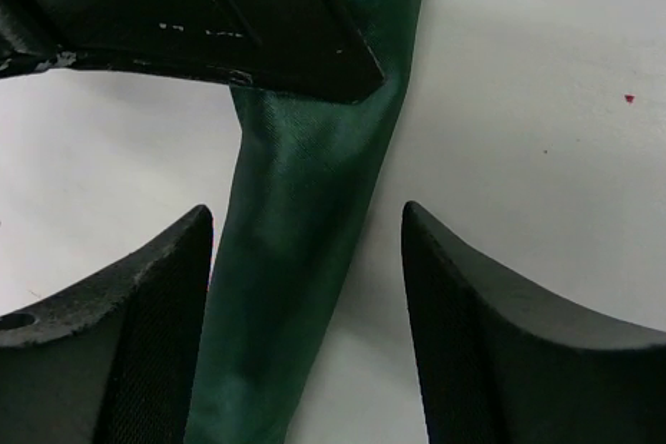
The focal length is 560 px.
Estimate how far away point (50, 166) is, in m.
0.266
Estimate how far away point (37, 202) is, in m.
0.271
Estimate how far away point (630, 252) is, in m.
0.134
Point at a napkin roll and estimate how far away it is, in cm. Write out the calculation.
Location: (317, 158)
Edges: (241, 123), (383, 159)
Span in pixels = sqrt((383 - 241)^2 + (159 - 123)^2) = 146 px
Actual span: about 4.3 cm
Depth = focal length * actual span / span in pixels = 560 * 4.3 / 146 = 16.5 cm
